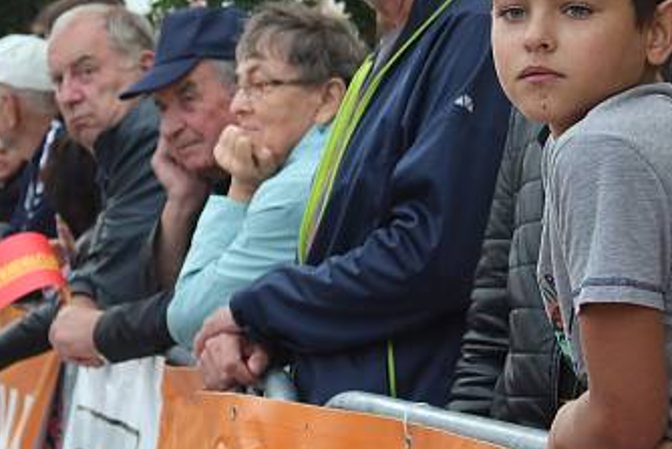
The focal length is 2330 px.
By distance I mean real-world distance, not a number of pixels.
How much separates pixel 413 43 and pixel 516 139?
62cm

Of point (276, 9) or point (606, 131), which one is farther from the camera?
point (276, 9)

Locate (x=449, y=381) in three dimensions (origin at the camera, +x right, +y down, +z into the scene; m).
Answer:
(0.21, 0.29, 4.43)

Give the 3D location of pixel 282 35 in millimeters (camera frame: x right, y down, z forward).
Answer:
(-117, -415, 5110)

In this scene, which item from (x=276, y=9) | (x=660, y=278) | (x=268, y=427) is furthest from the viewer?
(x=276, y=9)

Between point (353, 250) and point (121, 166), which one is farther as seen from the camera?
point (121, 166)

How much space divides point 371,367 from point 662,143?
176cm

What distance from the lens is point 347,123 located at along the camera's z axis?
15.2ft

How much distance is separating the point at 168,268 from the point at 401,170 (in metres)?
1.60

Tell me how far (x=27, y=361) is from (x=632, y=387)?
13.5 feet

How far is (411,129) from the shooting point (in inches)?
175

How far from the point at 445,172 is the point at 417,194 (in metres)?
0.07

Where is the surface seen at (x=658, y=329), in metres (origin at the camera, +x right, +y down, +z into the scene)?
(0.36, 0.12, 2.65)

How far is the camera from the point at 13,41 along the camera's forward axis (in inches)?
315

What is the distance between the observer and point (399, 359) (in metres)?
4.40

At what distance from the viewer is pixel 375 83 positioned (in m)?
4.58

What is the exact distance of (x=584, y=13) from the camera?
2.93 metres

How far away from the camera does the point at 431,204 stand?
4.24m

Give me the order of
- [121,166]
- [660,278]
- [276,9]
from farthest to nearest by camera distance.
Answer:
[121,166]
[276,9]
[660,278]

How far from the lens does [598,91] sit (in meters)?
2.89

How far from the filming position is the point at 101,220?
20.5 feet

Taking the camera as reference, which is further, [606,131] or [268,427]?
[268,427]

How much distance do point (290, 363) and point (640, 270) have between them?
6.55 feet
